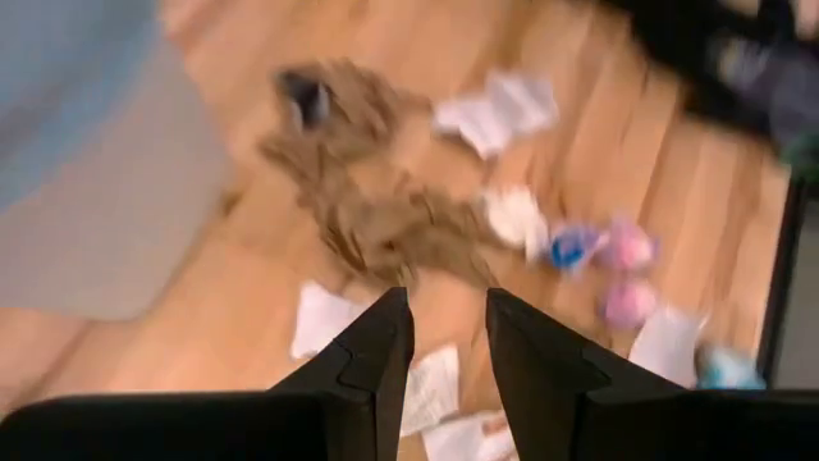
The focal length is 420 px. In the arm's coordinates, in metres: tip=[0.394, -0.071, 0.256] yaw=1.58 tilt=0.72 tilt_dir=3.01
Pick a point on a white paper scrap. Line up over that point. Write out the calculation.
White paper scrap: pixel (430, 397)
Going straight down, the gripper lands at: (390, 366)
Gap right in the image ≈ 0.032 m
Gap up in the image ≈ -0.025 m
Image right, in the arm's axes = (cos(yaw), sin(yaw)) = (cos(1.58), sin(1.58)) = (-0.009, 1.000)
Image up, in the arm's axes = (-sin(yaw), cos(yaw)) = (-1.000, -0.009)
Move = gap right * image right + gap up * image up = 0.032 * (-0.009, 1.000) + (-0.025) * (-1.000, -0.009) = (0.025, 0.032) m
Goal = tip + move = (0.394, -0.071) + (0.025, 0.032) = (0.419, -0.039) m
Distance to move = sqrt(0.025^2 + 0.032^2) = 0.041 m
Lined up before the move (within 0.02 m)? 0.041 >= 0.02, so no
